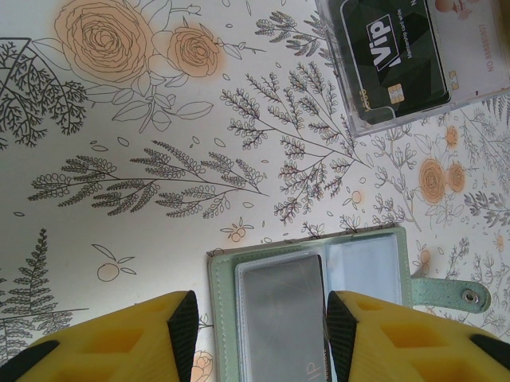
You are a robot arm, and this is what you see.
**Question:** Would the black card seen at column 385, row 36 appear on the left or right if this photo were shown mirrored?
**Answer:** Left

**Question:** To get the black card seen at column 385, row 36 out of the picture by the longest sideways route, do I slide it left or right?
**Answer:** Left

